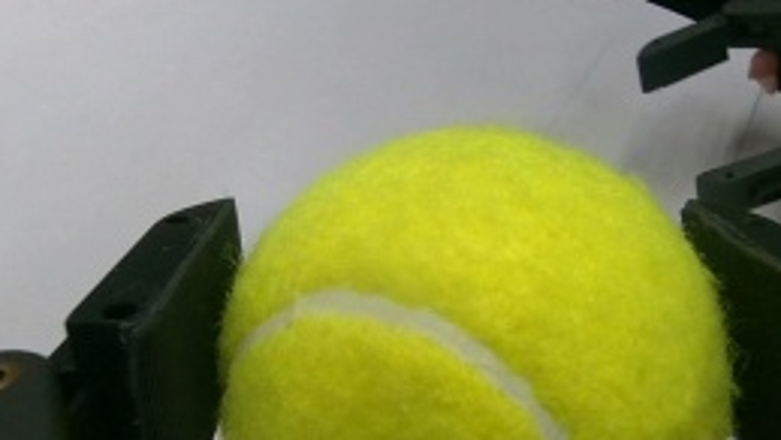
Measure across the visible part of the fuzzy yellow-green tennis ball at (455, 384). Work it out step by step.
Actual size: about 6.4 cm
Edges: (227, 384), (731, 384)
Size in pixels = 731 - 227 = 504 px
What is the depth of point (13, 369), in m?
0.07
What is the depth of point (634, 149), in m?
0.34
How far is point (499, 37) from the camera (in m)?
0.38
